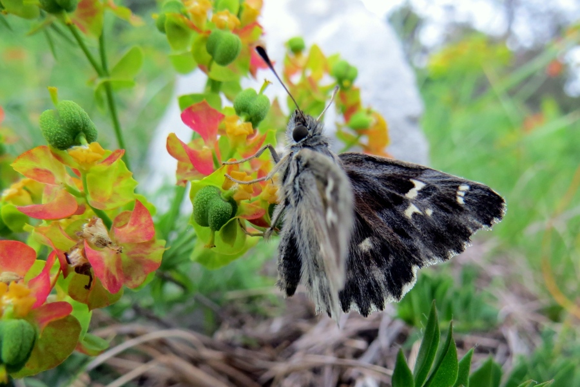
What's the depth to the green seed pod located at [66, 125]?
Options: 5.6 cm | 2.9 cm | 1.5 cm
2.9 cm
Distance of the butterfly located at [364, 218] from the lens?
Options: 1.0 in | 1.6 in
1.6 in
